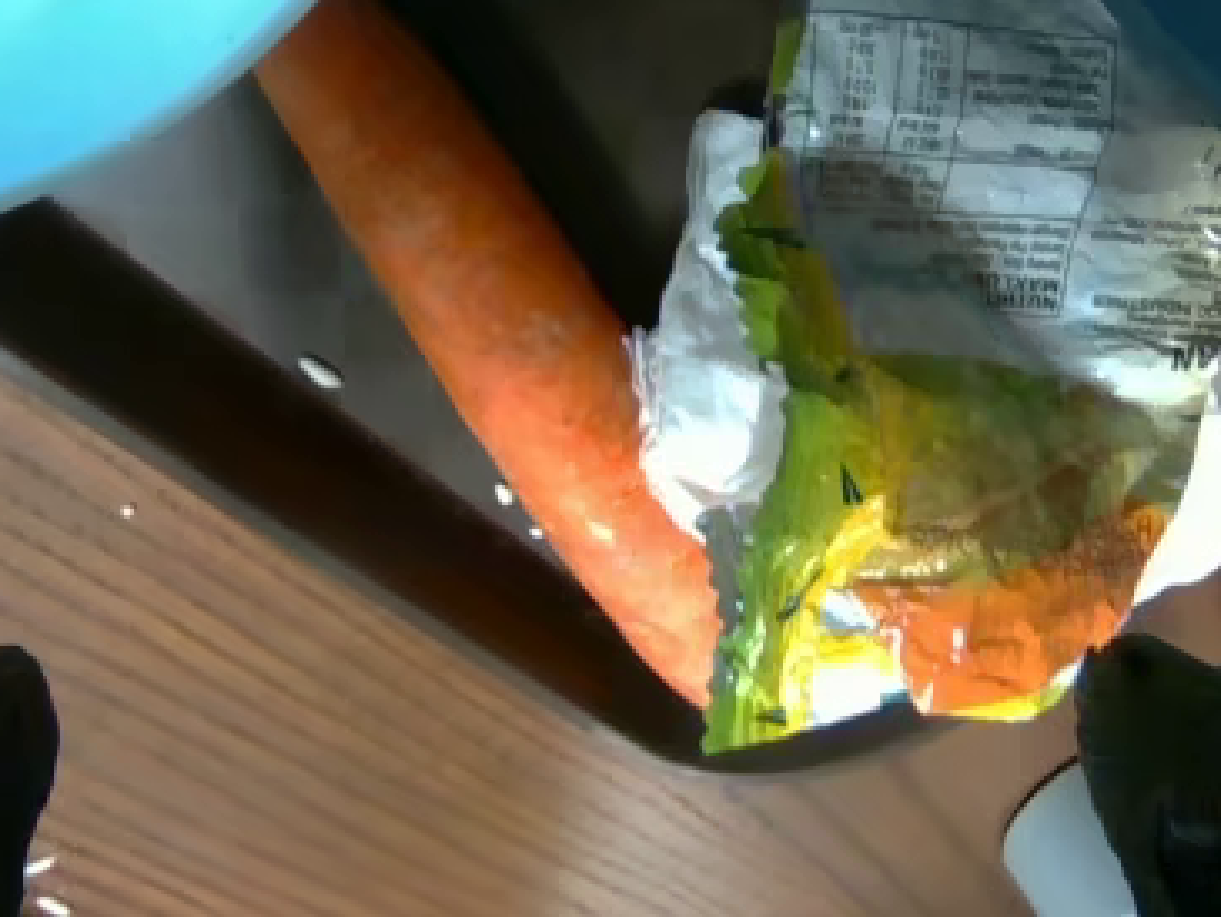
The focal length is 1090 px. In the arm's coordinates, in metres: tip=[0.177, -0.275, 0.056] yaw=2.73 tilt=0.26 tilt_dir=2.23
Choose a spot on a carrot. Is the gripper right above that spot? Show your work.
Carrot: at (510, 319)
Where the gripper would land: (479, 412)
Gap right in the picture ≈ 0.005 m
Gap up in the picture ≈ 0.012 m
Picture right, in the arm's axes = (cos(yaw), sin(yaw)) = (cos(2.73), sin(2.73)) = (-0.916, 0.400)
Picture up, in the arm's axes = (-sin(yaw), cos(yaw)) = (-0.400, -0.916)
Move = gap right * picture right + gap up * picture up = 0.005 * (-0.916, 0.400) + 0.012 * (-0.400, -0.916) = (-0.009, -0.009) m
New position = tip + move = (0.177, -0.275) + (-0.009, -0.009) = (0.168, -0.284) m
Distance to move = sqrt((-0.009)^2 + (-0.009)^2) = 0.013 m
Lined up (within 0.02 m)? 0.013 < 0.02, so yes
